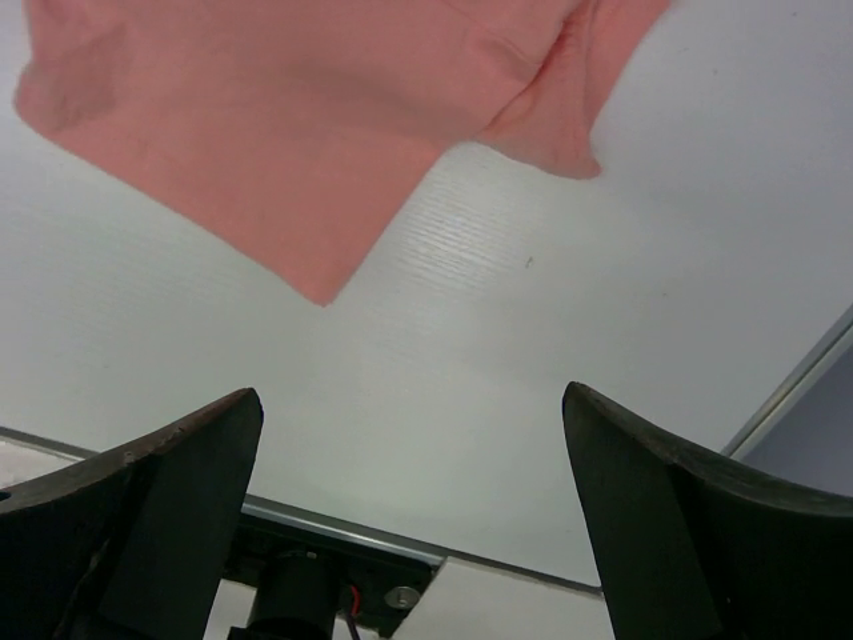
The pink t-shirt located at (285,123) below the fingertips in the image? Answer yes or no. No.
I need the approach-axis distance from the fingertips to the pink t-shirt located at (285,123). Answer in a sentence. In the gripper's forward direction, the gap from the tips to the pink t-shirt located at (285,123) measures 16.0 centimetres.
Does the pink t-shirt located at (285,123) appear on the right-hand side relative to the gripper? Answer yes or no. No.
